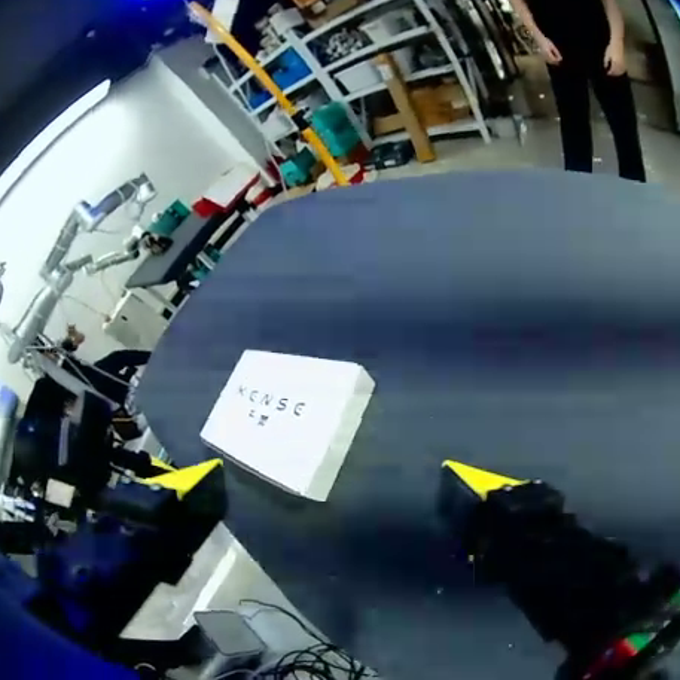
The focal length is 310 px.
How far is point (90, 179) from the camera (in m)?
1.997
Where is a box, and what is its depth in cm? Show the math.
Position in the image: (287, 420)
Opposite edges: (259, 475), (312, 357)
Size in the image = √((312 − 259)² + (475 − 357)²) = 129 px
Real size ≈ 14.9 cm
Distance from the camera = focal length × real size / size in the image = 310 × 14.9 / 129 = 35.8 cm
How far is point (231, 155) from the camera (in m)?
3.022
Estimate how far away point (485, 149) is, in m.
1.774
